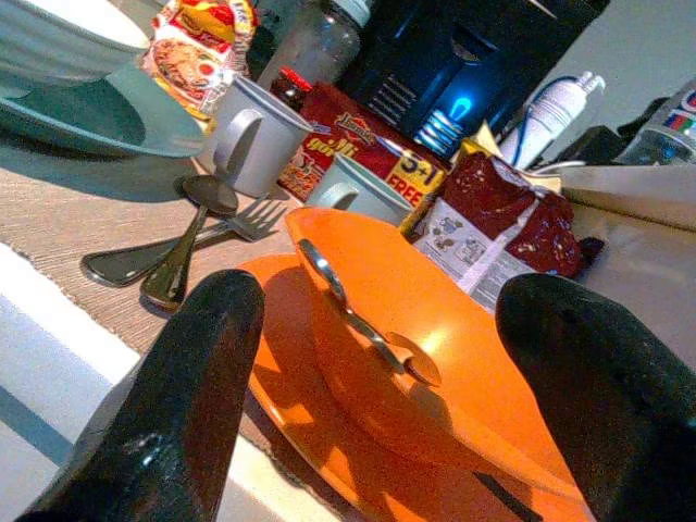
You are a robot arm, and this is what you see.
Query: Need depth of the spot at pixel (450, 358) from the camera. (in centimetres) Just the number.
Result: 28
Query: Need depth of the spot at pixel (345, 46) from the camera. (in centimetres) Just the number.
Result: 58
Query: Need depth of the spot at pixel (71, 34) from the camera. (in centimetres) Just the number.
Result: 20
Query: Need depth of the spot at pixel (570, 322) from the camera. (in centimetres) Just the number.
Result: 8
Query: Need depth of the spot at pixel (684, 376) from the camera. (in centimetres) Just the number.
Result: 6
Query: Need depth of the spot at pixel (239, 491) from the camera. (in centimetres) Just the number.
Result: 14
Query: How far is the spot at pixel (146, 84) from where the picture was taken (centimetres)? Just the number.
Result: 35
